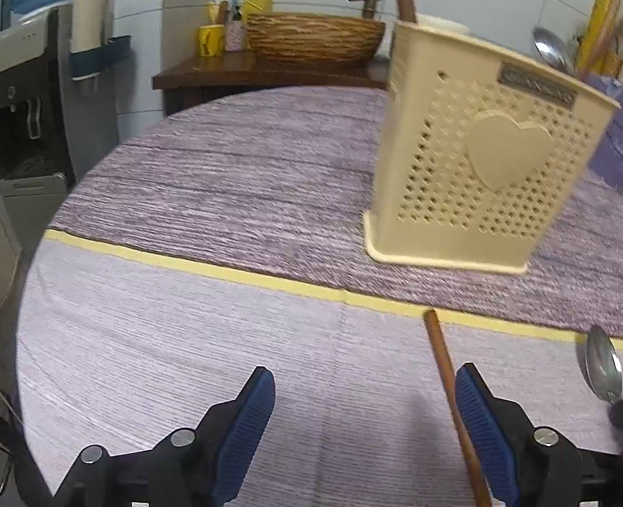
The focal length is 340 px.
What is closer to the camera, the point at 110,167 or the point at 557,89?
the point at 557,89

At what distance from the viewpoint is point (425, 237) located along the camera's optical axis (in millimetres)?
218

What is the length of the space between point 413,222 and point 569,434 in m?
0.165

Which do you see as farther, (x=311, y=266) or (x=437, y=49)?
(x=311, y=266)

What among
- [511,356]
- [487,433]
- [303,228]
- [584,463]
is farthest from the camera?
[303,228]

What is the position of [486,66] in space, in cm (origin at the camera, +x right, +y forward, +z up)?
(8.2, 13.5, 9.6)

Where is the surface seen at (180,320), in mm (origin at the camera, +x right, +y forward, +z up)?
(-77, 185, -37)

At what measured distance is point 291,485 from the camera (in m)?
0.121

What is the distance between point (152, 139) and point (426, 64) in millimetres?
347

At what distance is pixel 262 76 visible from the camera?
72.7cm

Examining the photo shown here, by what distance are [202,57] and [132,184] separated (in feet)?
2.745

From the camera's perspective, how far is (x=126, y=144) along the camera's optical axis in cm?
36.4

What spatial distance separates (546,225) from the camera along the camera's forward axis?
7.86 inches

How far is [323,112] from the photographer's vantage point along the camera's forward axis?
0.468 meters

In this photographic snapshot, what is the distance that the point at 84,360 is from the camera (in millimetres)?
158

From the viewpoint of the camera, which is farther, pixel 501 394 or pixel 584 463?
pixel 501 394

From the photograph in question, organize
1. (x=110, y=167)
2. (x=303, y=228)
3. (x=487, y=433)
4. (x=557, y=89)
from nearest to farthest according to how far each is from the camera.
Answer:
(x=487, y=433), (x=557, y=89), (x=303, y=228), (x=110, y=167)

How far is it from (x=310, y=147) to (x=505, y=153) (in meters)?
0.239

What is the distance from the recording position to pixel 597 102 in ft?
0.430

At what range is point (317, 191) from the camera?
29.6 cm

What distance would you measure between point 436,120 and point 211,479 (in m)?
0.178

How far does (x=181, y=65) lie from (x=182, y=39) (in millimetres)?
116

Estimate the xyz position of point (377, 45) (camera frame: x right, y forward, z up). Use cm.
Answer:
(15.3, 78.5, 56.5)
